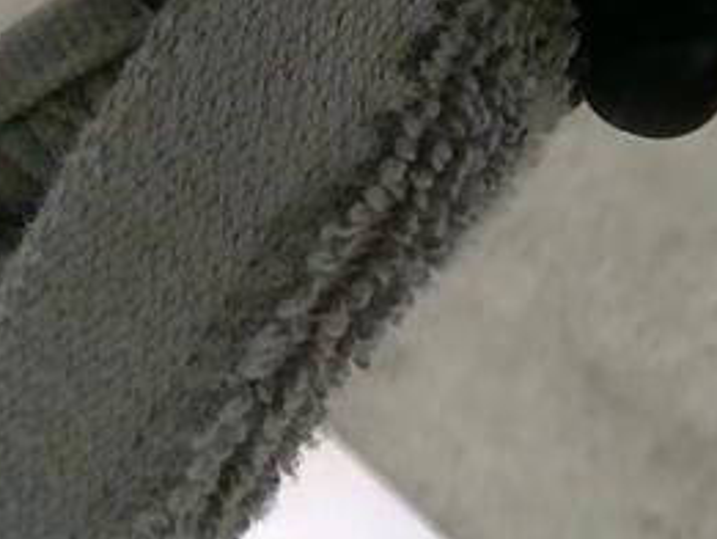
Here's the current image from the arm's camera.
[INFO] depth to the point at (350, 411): 30 inches
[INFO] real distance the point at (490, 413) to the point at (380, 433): 3 inches
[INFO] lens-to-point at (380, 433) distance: 30 inches
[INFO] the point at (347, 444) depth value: 30 inches
